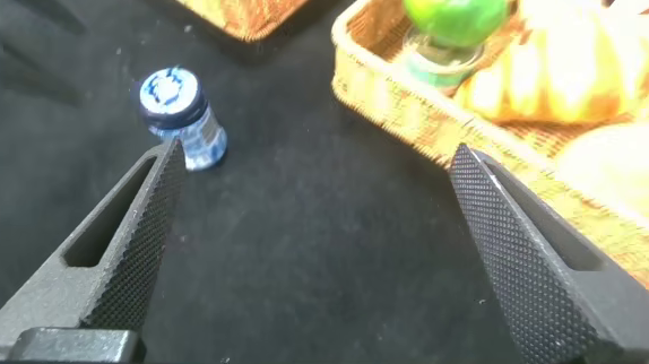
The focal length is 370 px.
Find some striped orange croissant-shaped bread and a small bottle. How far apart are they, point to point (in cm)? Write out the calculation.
Striped orange croissant-shaped bread: pixel (570, 76), depth ≈ 25.0 cm
Small bottle: pixel (178, 115), depth ≈ 25.9 cm
Gap in the image plane ≈ 27.3 cm
Depth gap = 25.9 - 25.0 = 0.9 cm
Distance = √(gap in the image plane² + depth gap²) = √(27.3² + 0.9²) = 27.3 cm
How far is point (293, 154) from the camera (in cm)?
32.3
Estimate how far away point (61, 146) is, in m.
0.350
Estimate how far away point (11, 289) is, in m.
0.291
